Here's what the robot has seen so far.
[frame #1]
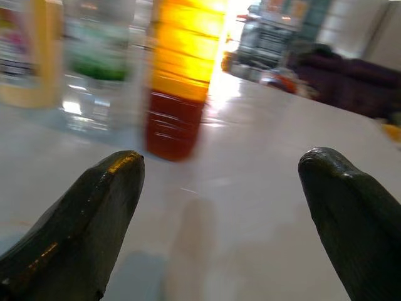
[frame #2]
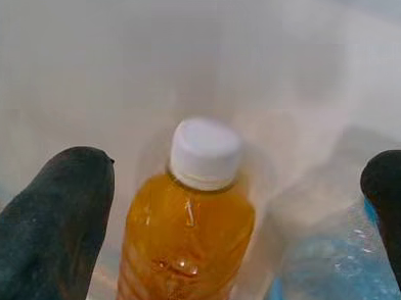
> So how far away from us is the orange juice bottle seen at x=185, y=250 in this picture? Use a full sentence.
The camera's distance to the orange juice bottle seen at x=185, y=250 comes out to 16.3 centimeters.
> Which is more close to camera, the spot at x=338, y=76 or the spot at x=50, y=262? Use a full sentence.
Comparing the spot at x=338, y=76 and the spot at x=50, y=262, the smaller distance from the camera belongs to the spot at x=50, y=262.
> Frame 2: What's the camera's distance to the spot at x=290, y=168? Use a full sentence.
The spot at x=290, y=168 is at a depth of 18.7 centimeters.
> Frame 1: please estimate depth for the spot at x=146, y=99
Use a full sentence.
From the lens, the spot at x=146, y=99 is about 20.8 centimeters away.
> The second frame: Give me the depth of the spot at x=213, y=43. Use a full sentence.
The range from the camera to the spot at x=213, y=43 is 17.6 centimeters.
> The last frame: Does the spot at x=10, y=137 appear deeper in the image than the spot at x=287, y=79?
yes
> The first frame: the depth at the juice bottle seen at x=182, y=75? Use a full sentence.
The juice bottle seen at x=182, y=75 has a depth from the camera of 19.5 centimeters.
